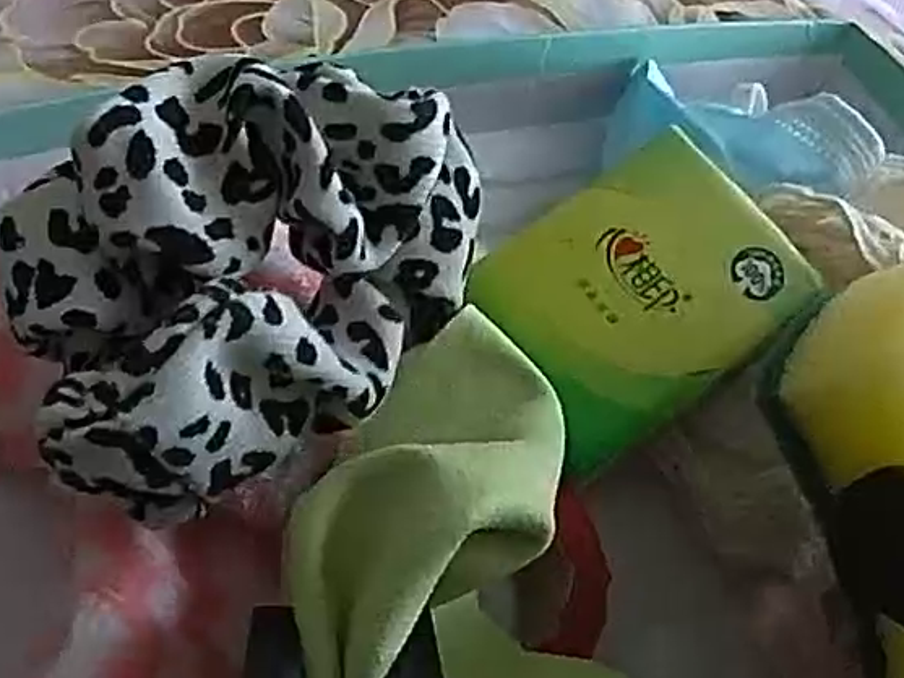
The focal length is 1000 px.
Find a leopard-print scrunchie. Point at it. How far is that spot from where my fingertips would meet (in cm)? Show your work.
Where the fingertips would meet: pixel (326, 642), depth ≈ 13.1 cm
Leopard-print scrunchie: pixel (237, 289), depth ≈ 13.1 cm
Forward = object depth − fingertip depth = 13.1 − 13.1 = 0.0 cm
Right of the fingertips ≈ -1.2 cm
Down from the fingertips ≈ -4.7 cm
Distance = √(forward² + right² + down²) = √(0.0² + (-1.2)² + (-4.7)²) = 4.9 cm
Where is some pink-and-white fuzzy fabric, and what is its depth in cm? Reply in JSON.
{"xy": [91, 662], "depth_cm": 13.3}
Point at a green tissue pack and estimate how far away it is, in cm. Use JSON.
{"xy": [643, 289], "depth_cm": 18.0}
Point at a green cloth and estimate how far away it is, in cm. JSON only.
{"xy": [432, 500], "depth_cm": 11.4}
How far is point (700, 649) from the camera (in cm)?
17.6
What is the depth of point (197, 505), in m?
0.133
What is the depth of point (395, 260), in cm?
14.7
